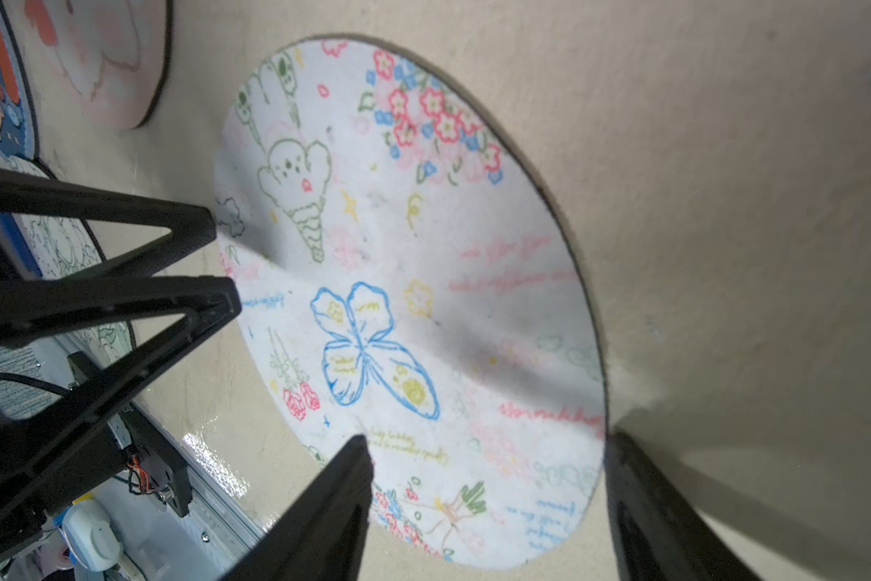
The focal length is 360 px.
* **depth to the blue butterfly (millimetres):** 140
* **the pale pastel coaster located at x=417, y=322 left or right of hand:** left
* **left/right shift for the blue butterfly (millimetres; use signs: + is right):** -50
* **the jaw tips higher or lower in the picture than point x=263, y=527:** higher
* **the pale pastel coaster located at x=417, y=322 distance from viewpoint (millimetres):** 120
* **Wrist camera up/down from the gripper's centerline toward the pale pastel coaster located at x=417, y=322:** up
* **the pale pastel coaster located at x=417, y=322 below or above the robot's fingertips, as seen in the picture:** above
